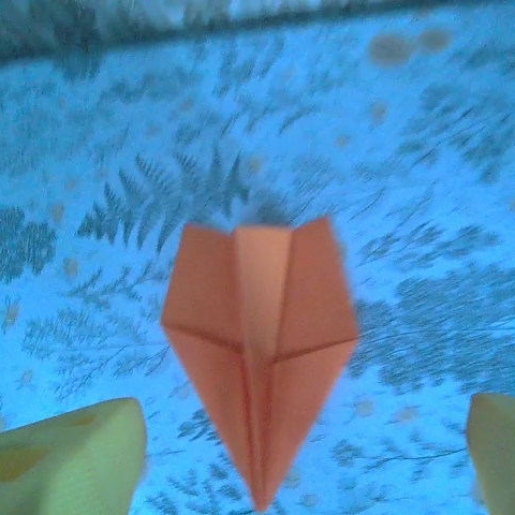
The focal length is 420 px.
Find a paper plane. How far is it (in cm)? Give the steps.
Position in the image: (261, 333)
Edges: (189, 377), (358, 332)
Span in pixels = sqrt((358 - 189)^2 + (377 - 332)^2) = 175 px
Physical span ≈ 12.5 cm
Depth = focal length * physical span / span in pixels = 420 * 12.5 / 175 = 30.0 cm
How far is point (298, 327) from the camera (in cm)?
30.8
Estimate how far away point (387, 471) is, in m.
0.282
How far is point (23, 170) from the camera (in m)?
0.395
